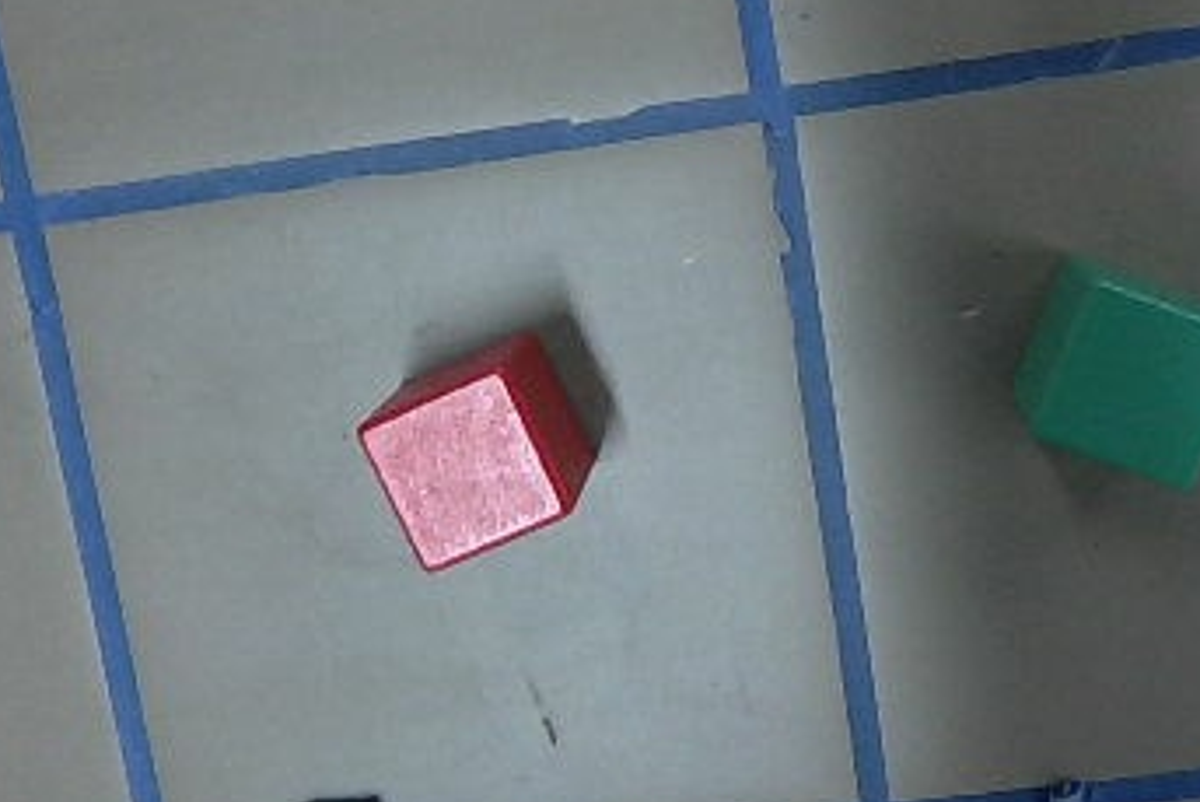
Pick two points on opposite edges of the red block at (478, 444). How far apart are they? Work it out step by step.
Real size: about 5.5 cm
Edge pixels: (441, 368), (522, 535)
Size in pixels = sqrt((522 - 441)^2 + (535 - 368)^2) = 186 px
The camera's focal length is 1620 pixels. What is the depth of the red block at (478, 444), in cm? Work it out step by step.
Distance = focal length * real size / size in pixels = 1620 * 5.5 / 186 = 47.9 cm
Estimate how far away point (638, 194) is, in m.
0.51
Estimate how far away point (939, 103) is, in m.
0.50
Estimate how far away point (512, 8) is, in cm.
49.7
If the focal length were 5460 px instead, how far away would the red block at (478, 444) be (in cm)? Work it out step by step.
Distance = focal length * real size / size in pixels = 5460 * 5.5 / 186 = 161.5 cm
